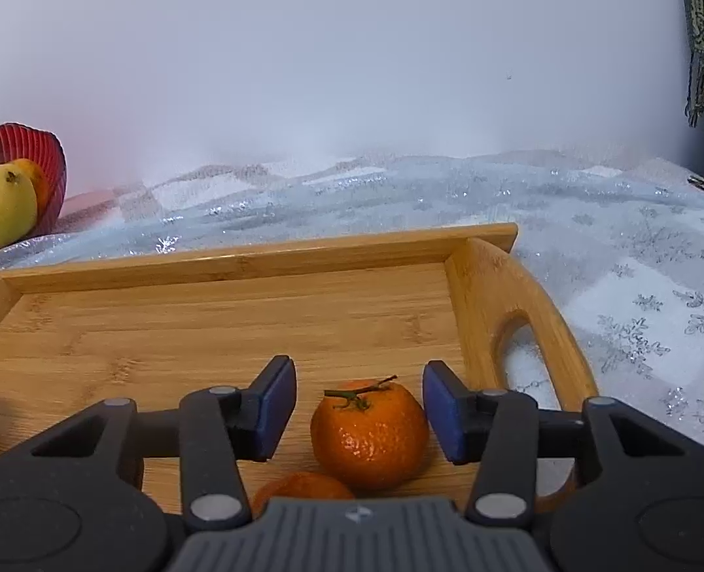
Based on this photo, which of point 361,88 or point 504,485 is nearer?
point 504,485

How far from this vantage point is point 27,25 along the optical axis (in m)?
0.47

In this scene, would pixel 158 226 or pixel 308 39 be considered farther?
pixel 308 39

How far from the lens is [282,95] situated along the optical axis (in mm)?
524

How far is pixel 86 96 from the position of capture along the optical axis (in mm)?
528

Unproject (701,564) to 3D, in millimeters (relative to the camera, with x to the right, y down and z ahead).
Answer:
(41, 35, 40)

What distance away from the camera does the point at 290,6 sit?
18.33 inches

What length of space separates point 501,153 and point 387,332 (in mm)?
380

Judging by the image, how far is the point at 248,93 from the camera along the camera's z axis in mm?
524

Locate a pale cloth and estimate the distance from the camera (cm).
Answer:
(694, 291), 23.9 cm

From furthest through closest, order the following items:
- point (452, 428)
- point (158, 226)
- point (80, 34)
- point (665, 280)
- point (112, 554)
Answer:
point (80, 34) > point (158, 226) > point (665, 280) > point (452, 428) > point (112, 554)

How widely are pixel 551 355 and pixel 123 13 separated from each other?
0.58 metres

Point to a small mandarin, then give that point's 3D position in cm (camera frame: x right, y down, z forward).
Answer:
(370,435), at (0.6, 4.8, 15.1)

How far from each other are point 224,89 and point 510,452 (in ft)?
1.78

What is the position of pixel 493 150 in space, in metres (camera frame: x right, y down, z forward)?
(0.167, -0.158, 0.544)

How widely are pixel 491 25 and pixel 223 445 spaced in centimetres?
52.4

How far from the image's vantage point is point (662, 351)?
204 millimetres

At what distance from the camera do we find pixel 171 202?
18.30 inches

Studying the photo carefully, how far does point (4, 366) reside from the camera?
23.9cm
